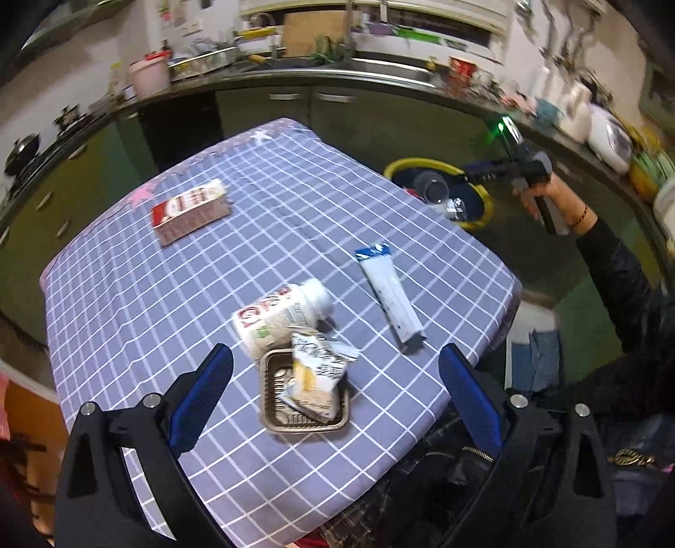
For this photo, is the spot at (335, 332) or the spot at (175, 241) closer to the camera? The spot at (335, 332) is closest.
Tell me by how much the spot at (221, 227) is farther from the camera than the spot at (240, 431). The spot at (221, 227) is 0.140 metres farther back.
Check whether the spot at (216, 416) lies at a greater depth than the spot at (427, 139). No
